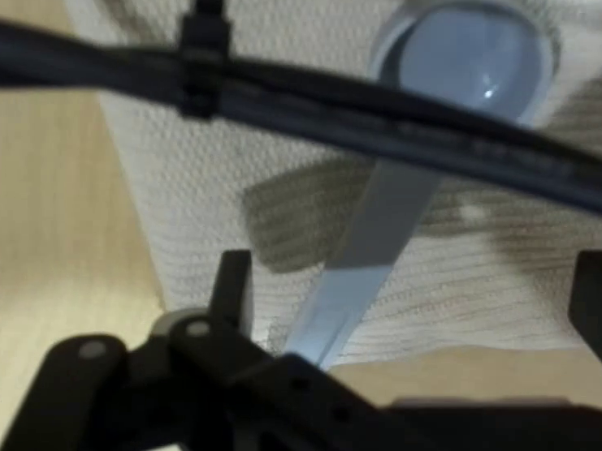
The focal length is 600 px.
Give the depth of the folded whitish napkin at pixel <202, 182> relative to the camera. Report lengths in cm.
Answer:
16.7 cm
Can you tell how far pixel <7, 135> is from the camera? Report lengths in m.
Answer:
0.160 m
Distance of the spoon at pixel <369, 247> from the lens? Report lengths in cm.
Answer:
17.9 cm
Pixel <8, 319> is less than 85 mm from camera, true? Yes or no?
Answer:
No
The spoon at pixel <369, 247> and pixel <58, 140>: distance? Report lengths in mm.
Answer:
93 mm
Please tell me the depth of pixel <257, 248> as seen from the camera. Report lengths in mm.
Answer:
183 mm
